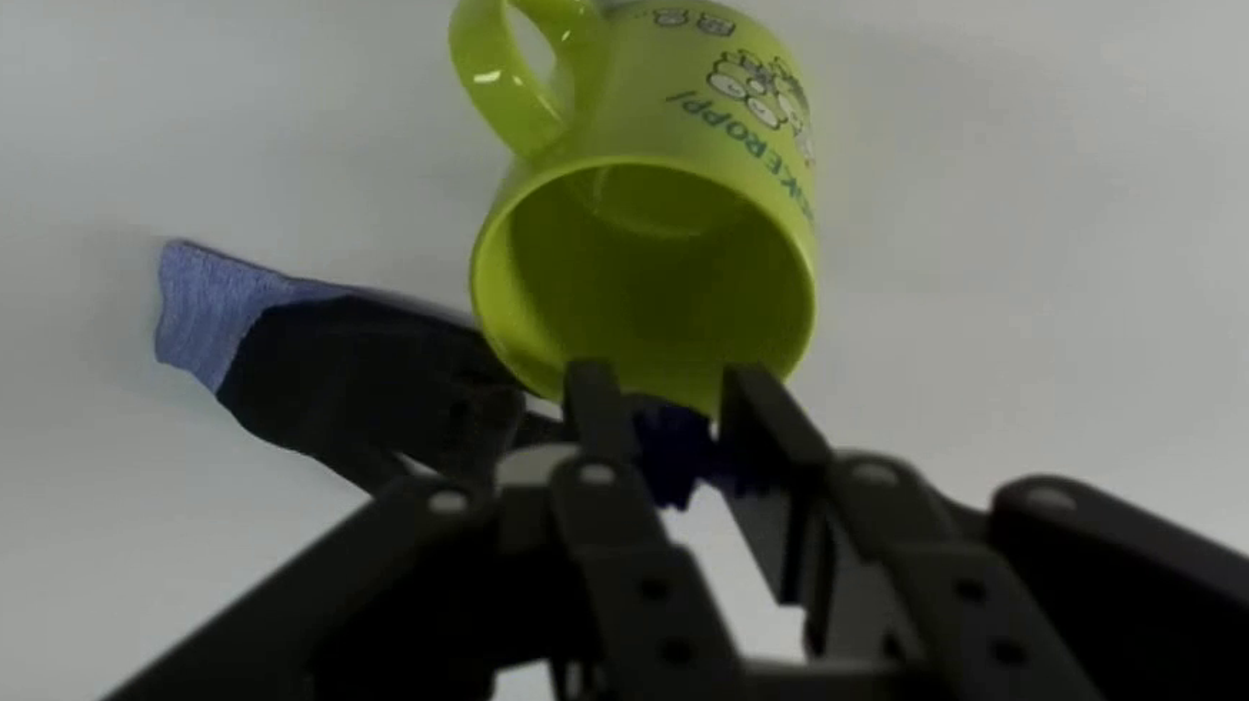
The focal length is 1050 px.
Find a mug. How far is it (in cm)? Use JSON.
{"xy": [645, 259], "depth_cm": 34.1}
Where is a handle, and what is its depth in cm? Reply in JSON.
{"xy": [523, 106], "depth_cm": 25.4}
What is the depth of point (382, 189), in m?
0.38
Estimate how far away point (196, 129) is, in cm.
38.1
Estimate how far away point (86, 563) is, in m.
0.59
